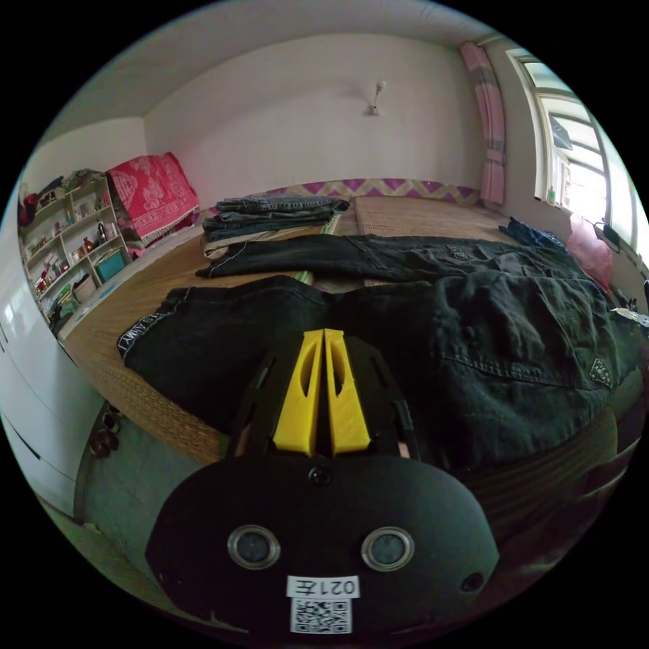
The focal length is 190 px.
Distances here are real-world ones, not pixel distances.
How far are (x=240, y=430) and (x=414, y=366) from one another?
14.2 cm

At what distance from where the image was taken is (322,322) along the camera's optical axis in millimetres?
222

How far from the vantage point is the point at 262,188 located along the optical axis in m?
1.72

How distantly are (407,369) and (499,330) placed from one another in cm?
12.1

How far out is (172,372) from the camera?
0.15 metres

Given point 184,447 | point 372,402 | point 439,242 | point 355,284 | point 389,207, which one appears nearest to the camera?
point 372,402

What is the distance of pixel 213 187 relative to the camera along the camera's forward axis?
166.2 centimetres

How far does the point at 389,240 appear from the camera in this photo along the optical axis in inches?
16.19

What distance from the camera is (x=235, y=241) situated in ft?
1.45

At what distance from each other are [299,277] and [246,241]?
0.30m

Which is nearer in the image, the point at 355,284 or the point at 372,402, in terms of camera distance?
the point at 372,402

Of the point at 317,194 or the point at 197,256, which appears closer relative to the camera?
the point at 197,256

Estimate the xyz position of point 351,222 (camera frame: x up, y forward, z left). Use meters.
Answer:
(0.385, 0.617, -0.085)

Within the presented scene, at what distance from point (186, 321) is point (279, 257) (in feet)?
0.69

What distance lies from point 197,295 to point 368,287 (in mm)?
258

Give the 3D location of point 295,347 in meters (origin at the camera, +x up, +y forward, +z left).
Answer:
(-0.009, 0.107, 0.019)

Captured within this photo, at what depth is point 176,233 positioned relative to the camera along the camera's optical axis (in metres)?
1.49

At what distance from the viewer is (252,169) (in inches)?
61.22

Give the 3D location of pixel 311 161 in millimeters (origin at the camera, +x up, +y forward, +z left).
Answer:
(1743, 1504, 164)

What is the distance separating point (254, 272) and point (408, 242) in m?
0.35

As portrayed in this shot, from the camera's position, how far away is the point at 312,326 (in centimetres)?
21.0

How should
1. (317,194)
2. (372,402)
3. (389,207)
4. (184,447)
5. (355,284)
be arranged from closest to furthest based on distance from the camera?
(372,402) → (184,447) → (355,284) → (389,207) → (317,194)

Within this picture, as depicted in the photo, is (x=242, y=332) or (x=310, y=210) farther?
(x=310, y=210)
